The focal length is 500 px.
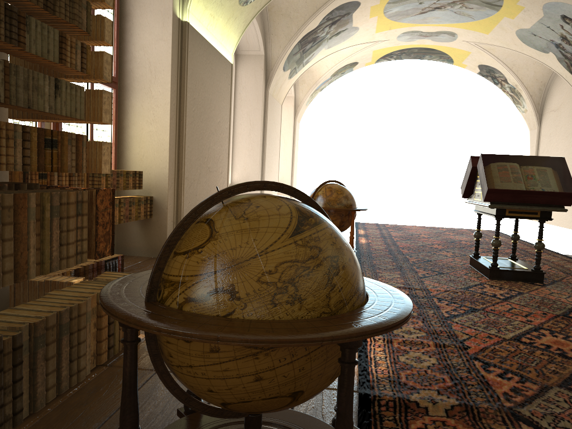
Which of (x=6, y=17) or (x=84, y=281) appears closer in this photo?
(x=6, y=17)

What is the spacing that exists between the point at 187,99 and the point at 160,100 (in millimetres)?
652

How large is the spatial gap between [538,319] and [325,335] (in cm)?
482

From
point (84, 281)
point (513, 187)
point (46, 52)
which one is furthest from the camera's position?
point (513, 187)

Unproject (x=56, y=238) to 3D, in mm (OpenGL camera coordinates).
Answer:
(-1653, -99, -3562)

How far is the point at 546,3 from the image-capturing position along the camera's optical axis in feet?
48.4

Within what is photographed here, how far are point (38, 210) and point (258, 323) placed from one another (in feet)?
7.90

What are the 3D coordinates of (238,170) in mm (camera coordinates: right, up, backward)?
(-1527, 1739, -16022)

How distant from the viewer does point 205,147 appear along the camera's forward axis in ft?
32.2

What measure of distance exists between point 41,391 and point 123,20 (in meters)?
6.82

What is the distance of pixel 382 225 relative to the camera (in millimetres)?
15978

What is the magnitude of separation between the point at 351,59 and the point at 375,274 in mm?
16879

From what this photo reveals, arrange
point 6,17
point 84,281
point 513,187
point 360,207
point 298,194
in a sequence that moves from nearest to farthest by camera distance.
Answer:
point 298,194
point 6,17
point 84,281
point 513,187
point 360,207

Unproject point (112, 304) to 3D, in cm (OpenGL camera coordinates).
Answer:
(-62, -28, -176)

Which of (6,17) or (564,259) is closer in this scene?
(6,17)

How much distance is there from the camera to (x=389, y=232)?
14169 millimetres

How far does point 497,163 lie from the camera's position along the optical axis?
7647 millimetres

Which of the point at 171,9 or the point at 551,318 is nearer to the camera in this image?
the point at 551,318

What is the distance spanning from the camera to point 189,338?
1.51 meters

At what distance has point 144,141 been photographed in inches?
322

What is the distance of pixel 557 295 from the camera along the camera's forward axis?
6.79 metres

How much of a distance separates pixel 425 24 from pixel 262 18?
289 inches

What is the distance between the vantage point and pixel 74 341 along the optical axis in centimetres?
321
